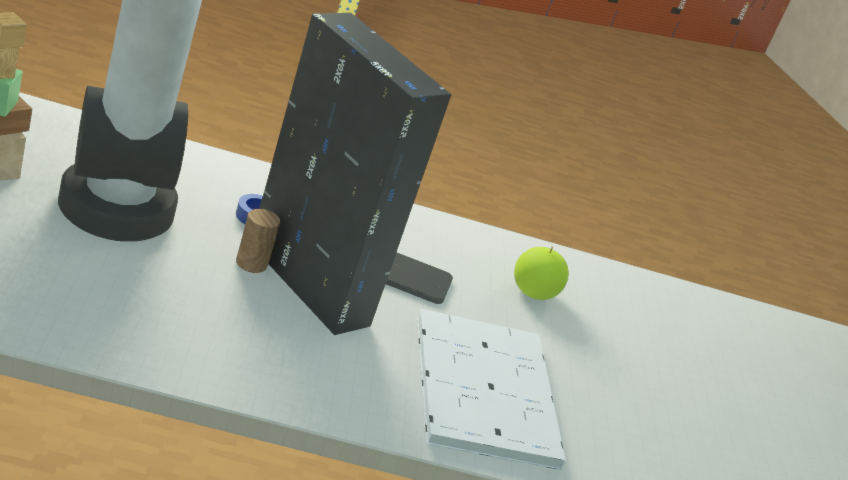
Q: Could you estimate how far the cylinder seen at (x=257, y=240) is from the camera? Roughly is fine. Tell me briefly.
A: About 1.5 m.
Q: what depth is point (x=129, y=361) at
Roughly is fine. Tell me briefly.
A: 1.3 m from the camera.
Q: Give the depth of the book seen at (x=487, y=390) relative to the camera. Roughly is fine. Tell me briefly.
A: Roughly 1.4 m from the viewpoint.
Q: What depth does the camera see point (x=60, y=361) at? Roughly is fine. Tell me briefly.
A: Around 1.3 m.
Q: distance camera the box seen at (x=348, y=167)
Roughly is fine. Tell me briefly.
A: Depth: 1.4 m.
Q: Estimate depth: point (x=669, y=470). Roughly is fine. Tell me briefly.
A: The camera is 1.4 m from point (x=669, y=470).
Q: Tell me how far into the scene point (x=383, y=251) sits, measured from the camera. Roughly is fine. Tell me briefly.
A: Estimated at 1.4 m.
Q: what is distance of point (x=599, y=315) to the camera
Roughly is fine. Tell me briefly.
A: Point (x=599, y=315) sits about 1.6 m away.
